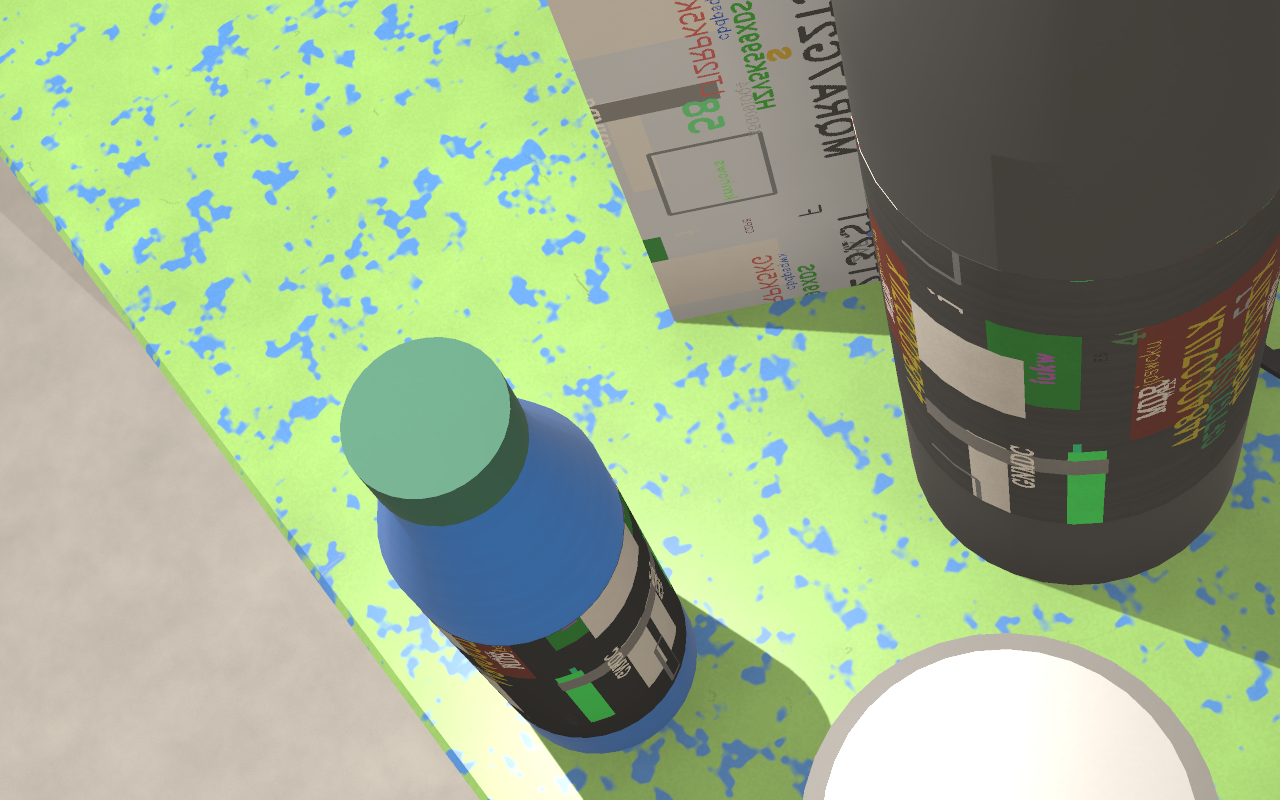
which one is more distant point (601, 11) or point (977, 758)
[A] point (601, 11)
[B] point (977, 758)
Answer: A
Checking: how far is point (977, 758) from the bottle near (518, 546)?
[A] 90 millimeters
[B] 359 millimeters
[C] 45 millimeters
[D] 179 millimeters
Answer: A
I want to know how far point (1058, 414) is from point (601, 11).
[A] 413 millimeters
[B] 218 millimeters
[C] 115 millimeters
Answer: C
